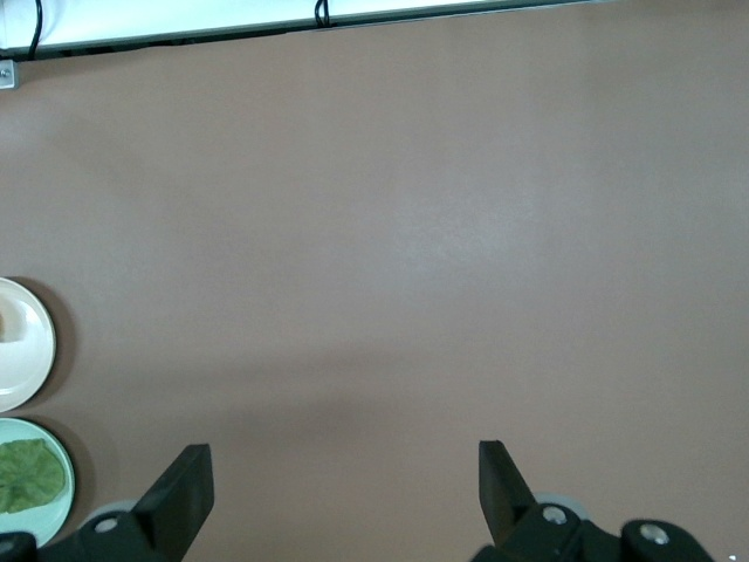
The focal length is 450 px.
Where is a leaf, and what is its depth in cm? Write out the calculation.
Pixel: (32, 474)
Edge pixels: (32, 439), (32, 507)
Apparent size = 507 - 439 = 68 px
True size: about 9.7 cm
Distance from the camera = focal length * true size / apparent size = 450 * 9.7 / 68 = 64.2 cm
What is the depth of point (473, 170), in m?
0.644
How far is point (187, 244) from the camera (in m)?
0.662
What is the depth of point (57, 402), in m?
0.669
